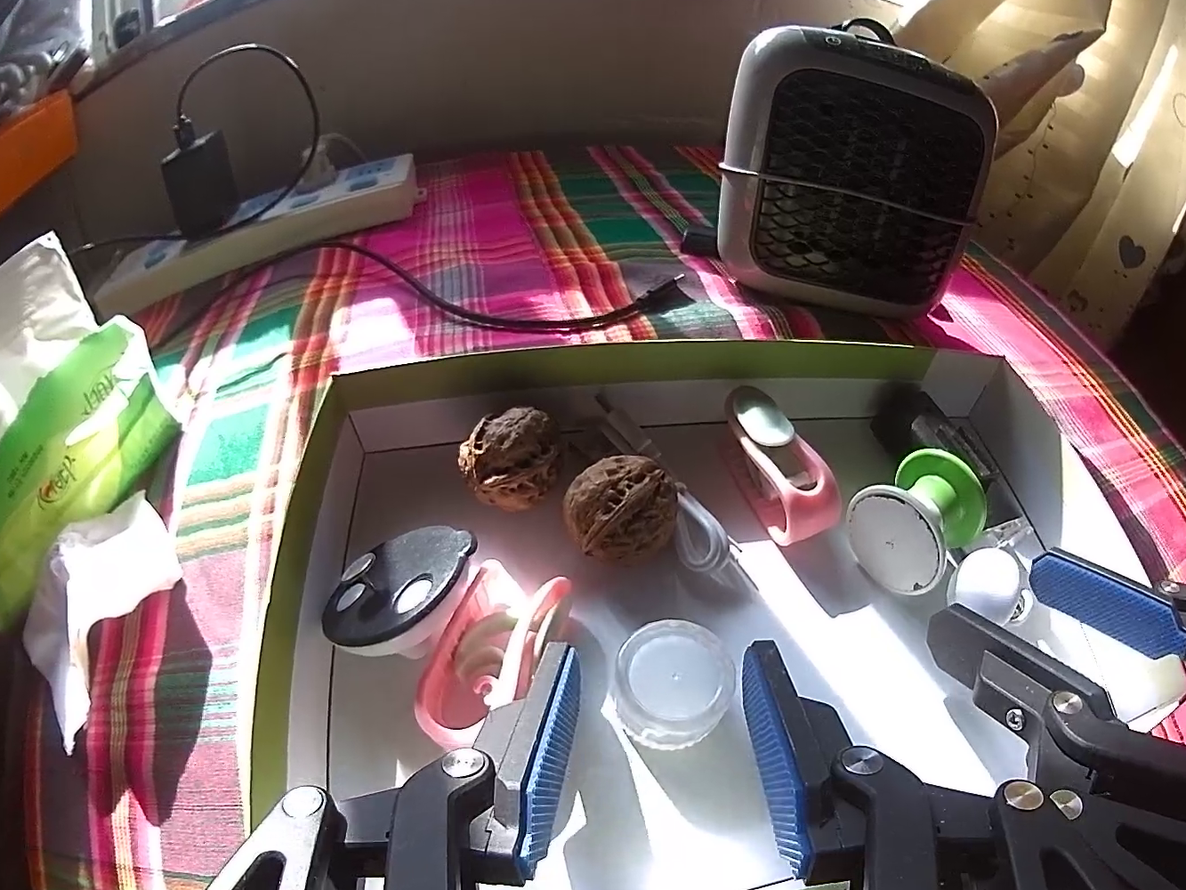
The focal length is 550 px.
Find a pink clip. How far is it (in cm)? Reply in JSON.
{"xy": [785, 480], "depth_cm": 14.6}
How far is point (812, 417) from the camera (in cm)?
18.8
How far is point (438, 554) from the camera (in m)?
0.119
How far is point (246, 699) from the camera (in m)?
0.113
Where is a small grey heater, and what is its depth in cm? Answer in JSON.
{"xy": [854, 166], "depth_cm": 17.9}
